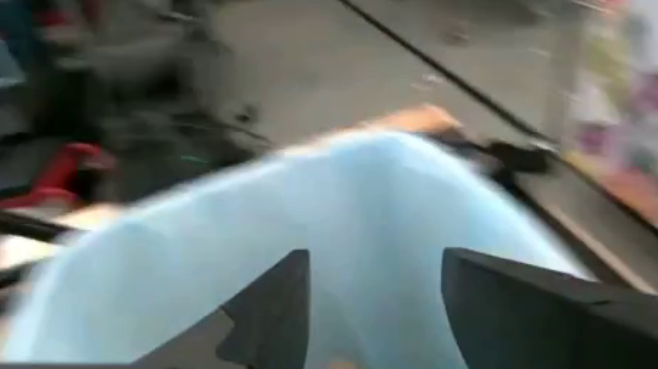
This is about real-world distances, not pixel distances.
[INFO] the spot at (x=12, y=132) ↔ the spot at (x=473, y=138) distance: 8.2 feet.
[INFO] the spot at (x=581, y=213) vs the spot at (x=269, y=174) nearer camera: The spot at (x=269, y=174).
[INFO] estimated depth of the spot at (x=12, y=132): 7.8 feet.
